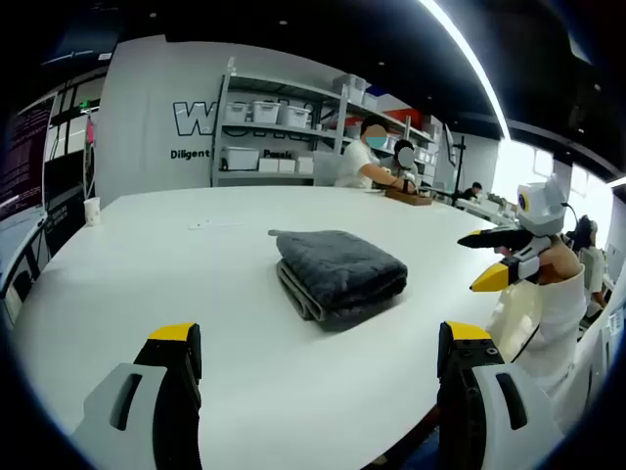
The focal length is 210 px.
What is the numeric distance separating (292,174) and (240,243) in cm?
221.7

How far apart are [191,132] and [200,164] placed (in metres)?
0.448

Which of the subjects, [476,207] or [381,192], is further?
[476,207]

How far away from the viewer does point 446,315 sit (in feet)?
0.934

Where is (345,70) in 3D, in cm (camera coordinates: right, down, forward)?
(50.2, -290.4, 278.9)

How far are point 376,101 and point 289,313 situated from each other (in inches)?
136.29

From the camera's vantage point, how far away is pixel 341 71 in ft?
9.133

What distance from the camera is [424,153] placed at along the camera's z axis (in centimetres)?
375.2

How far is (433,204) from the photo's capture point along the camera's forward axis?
1.551 meters

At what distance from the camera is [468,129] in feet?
14.124

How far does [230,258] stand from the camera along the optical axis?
38.5cm

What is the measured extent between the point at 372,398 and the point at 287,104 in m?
3.226

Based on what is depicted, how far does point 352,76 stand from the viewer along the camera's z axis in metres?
2.302

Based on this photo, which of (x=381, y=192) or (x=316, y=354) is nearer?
(x=316, y=354)

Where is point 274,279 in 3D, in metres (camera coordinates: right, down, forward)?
(-0.073, 0.074, 0.341)

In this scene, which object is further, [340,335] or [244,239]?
[244,239]

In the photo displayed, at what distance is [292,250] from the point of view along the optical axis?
32.1 centimetres
